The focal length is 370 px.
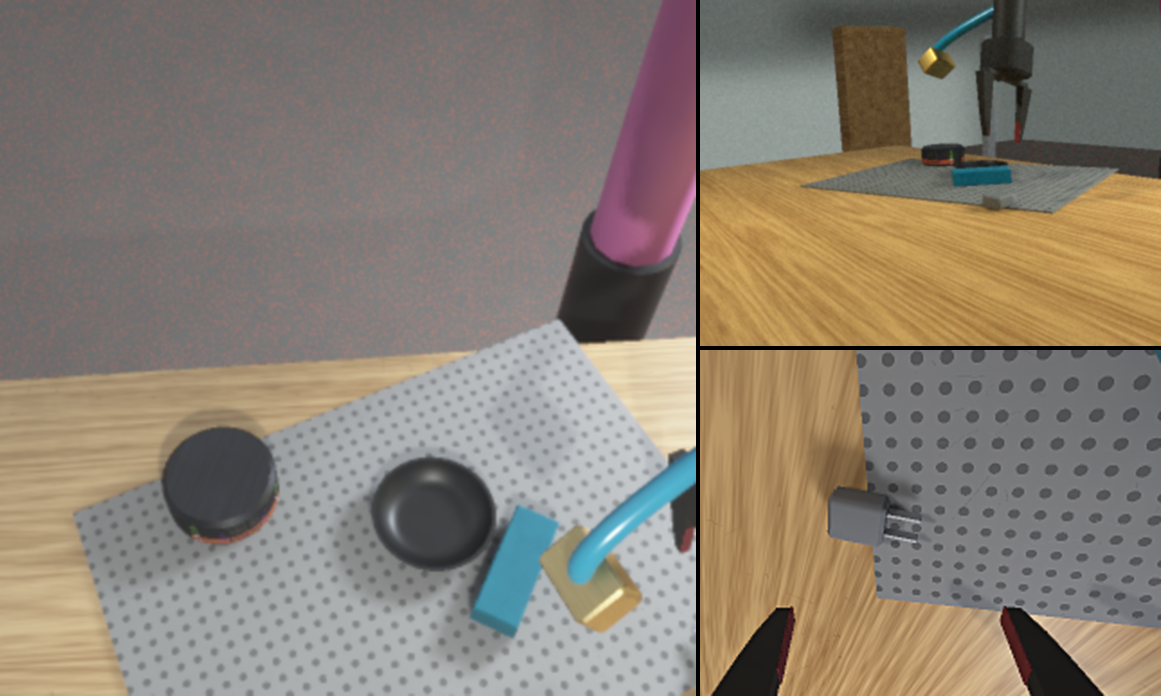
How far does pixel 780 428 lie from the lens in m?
0.183

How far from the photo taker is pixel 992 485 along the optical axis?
0.190 meters

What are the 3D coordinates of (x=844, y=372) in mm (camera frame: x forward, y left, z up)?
(167, 39, 67)

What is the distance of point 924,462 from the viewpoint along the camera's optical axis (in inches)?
7.32

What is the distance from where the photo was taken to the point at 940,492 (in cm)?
19.4

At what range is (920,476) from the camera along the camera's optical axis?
0.624 ft

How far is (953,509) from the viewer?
0.653ft

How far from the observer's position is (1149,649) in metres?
0.246

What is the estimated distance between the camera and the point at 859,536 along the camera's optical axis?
19.3cm

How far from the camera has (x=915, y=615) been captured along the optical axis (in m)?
0.250
